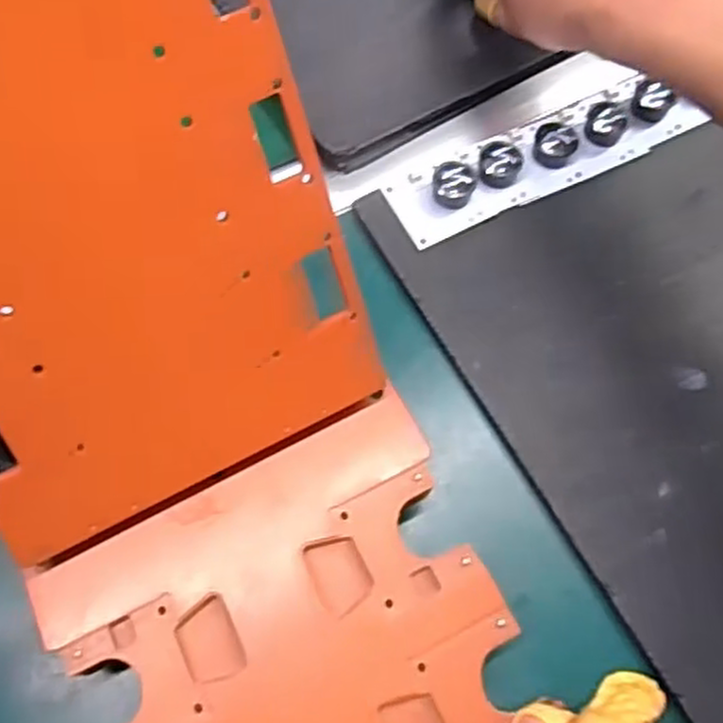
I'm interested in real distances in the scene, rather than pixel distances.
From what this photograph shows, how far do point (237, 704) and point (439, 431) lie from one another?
0.476 ft

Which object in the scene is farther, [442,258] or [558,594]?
[442,258]

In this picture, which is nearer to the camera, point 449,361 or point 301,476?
point 301,476

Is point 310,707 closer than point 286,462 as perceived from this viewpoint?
Yes

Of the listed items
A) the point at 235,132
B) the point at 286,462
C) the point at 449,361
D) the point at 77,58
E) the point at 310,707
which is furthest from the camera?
the point at 449,361

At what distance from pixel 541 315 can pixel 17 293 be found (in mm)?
252

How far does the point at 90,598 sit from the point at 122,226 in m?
0.150

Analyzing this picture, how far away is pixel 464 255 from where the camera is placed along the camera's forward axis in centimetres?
38.4

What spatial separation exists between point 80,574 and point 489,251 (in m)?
0.246

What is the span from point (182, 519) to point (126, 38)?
18.9 centimetres

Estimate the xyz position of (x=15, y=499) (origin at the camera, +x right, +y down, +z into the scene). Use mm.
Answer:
(-128, 50, 264)

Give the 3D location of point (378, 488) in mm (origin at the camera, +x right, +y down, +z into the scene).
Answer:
(5, 50, 314)

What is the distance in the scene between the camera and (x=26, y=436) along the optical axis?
25.6cm

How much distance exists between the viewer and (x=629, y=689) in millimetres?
270

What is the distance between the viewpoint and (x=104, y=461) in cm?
27.3

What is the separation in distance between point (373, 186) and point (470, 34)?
12.7cm

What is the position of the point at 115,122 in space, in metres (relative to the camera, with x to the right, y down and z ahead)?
(-0.081, -0.078, 0.223)

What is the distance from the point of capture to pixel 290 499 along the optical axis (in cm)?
31.1

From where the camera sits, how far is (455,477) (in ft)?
1.155

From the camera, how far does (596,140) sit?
1.341 ft

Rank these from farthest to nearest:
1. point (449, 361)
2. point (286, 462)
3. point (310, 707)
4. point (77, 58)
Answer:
1. point (449, 361)
2. point (286, 462)
3. point (310, 707)
4. point (77, 58)

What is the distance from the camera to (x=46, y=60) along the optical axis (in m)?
0.207

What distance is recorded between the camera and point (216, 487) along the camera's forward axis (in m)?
0.311
